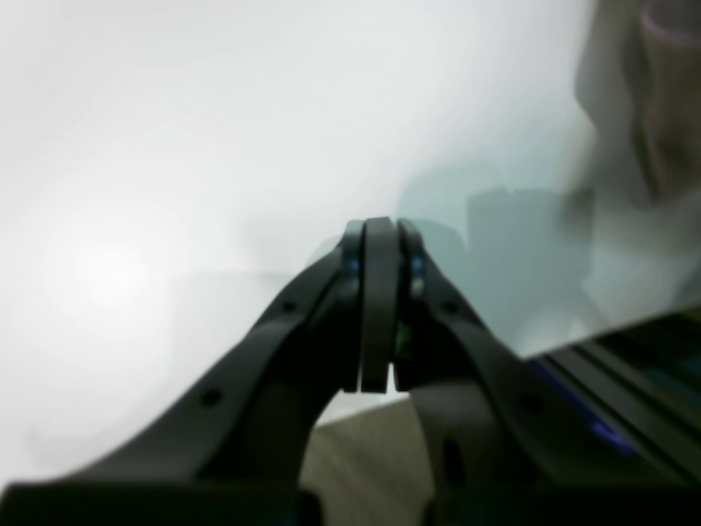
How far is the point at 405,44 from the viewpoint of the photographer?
0.135 metres

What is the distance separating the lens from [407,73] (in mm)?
138

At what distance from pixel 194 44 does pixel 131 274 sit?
8.9 cm

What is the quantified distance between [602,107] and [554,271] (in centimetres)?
6.7

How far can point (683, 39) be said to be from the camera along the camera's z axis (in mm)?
127

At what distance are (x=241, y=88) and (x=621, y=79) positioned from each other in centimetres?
13.8

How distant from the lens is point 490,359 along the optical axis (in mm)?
68

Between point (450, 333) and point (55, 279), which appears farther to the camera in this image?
point (55, 279)

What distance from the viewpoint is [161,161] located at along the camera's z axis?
149mm

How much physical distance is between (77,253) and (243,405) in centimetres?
13.6

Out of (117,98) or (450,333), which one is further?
(117,98)

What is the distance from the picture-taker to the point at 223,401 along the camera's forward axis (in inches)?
2.47

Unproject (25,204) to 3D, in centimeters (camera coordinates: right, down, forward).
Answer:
(-11.8, -2.1, 15.4)

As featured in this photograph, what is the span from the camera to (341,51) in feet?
0.446

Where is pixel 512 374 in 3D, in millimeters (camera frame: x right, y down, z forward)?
(28, 19, 65)

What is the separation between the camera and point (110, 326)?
172 millimetres

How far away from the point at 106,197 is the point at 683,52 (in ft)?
0.695

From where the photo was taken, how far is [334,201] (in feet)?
0.506

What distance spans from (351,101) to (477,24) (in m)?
0.050

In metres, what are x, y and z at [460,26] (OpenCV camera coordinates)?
(0.038, -0.081, 0.133)
